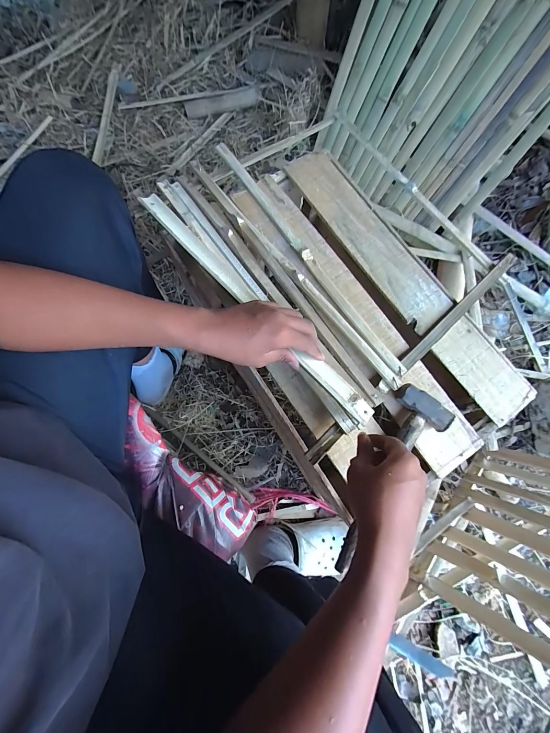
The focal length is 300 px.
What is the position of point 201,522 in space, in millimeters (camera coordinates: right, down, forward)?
(-126, 266, 506)

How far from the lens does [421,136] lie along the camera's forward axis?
2.424 ft

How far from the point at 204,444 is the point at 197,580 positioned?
360 millimetres

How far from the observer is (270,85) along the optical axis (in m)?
0.921

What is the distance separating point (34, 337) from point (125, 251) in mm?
177

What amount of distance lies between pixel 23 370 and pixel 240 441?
1.663 feet

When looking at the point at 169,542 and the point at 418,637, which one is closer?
the point at 169,542

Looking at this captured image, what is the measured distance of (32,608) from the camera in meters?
0.209

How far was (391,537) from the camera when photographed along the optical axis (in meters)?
0.268

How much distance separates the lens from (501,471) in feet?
2.331

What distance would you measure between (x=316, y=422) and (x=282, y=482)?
37.4cm

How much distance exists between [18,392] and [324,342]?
0.399 metres

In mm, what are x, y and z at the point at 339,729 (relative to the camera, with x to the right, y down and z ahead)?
(47, 262, 213)

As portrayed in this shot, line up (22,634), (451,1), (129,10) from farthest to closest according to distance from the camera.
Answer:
(129,10)
(451,1)
(22,634)

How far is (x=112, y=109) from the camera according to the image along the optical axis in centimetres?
92.7

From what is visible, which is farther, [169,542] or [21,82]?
[21,82]

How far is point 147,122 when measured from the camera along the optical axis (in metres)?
0.903

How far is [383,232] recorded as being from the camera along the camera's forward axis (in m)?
0.543

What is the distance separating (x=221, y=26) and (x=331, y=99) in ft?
1.559

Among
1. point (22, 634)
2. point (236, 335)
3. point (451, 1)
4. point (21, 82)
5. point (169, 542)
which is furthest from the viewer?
point (21, 82)

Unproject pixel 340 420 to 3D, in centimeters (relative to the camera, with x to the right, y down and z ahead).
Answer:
(9.4, 7.8, 42.5)

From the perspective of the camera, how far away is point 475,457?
760 millimetres

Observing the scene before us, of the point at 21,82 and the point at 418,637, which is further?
the point at 21,82
